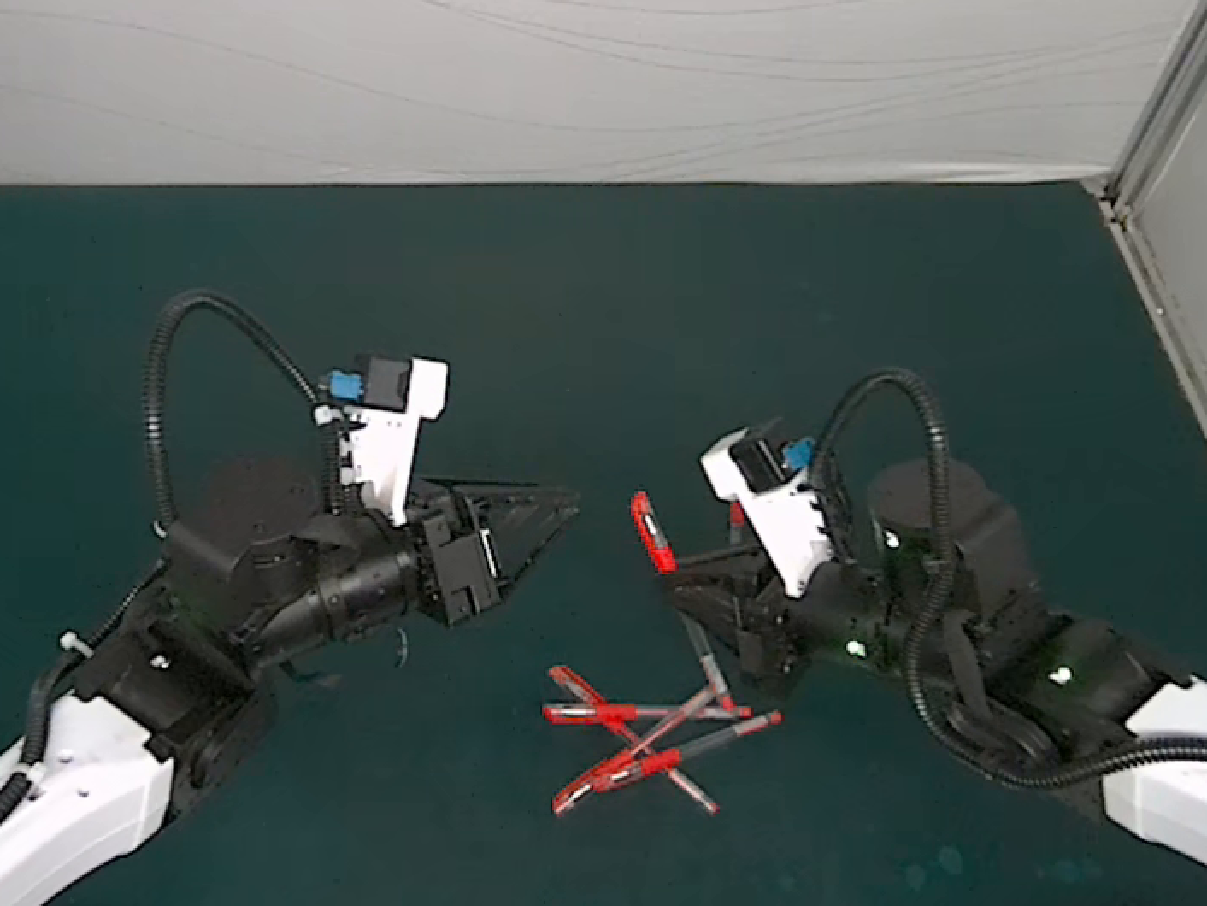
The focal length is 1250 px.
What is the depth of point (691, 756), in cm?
87.8
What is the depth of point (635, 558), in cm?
78.1
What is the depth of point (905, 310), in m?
1.169
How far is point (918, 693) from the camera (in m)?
0.620
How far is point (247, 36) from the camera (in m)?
1.124
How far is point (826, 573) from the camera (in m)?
0.712
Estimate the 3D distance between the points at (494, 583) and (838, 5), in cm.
64.4
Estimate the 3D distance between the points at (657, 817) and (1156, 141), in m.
0.811
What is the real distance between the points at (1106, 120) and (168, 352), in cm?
101.6
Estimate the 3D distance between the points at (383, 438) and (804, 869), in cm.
43.6
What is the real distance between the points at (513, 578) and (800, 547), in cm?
16.4
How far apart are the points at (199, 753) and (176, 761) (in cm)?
1.6
